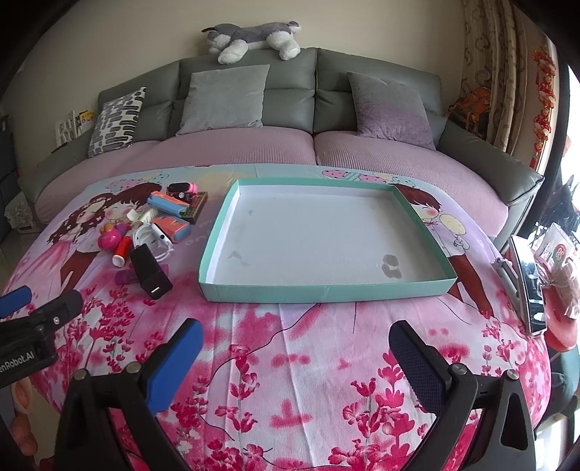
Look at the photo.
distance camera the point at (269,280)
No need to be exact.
~24cm
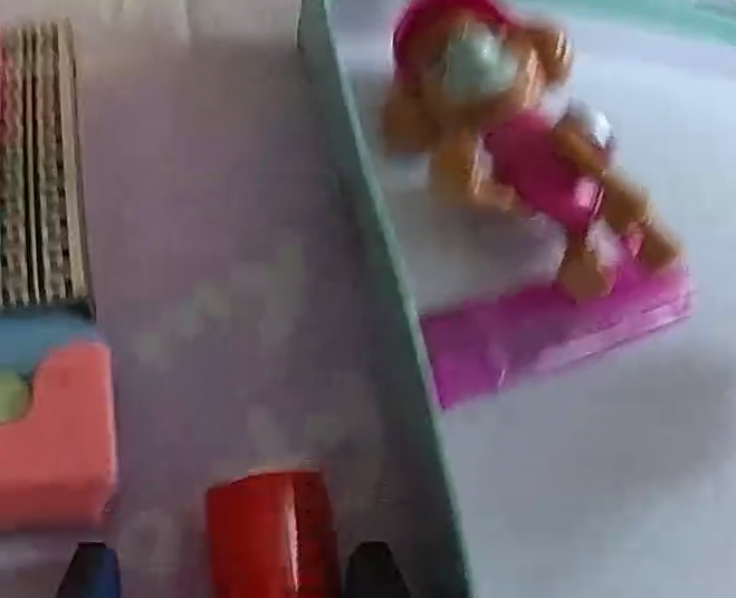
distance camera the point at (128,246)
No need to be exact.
~14cm
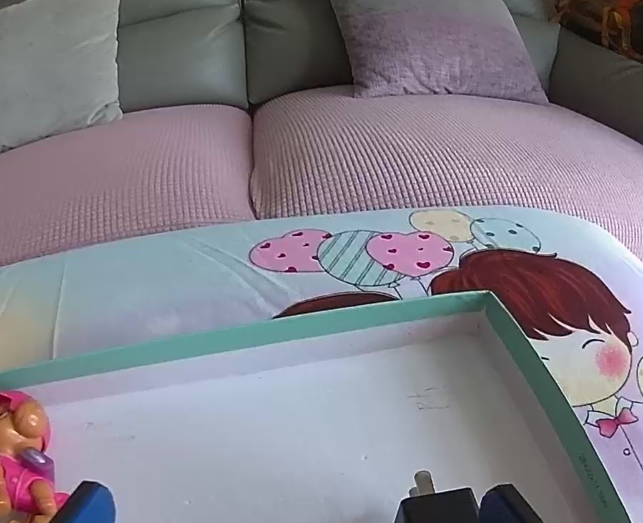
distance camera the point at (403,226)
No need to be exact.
~35cm
